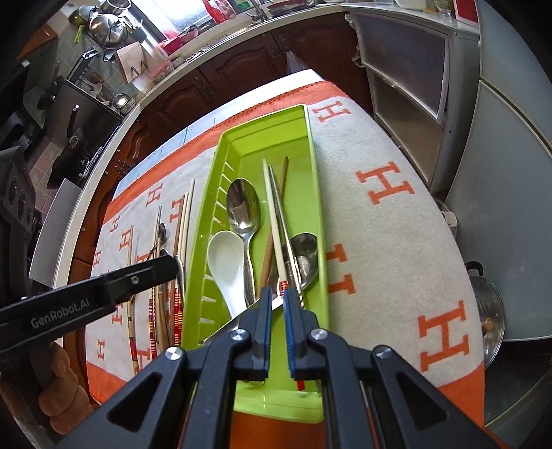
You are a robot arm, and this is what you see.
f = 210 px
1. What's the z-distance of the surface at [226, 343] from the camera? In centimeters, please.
7.3 cm.
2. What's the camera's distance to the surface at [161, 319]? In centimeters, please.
21.4 cm.
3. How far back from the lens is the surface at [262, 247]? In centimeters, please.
20.6 cm.
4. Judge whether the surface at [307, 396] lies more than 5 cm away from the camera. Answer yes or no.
Yes.
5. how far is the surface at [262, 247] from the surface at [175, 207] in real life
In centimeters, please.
18.6 cm.
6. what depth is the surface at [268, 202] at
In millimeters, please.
205 mm.
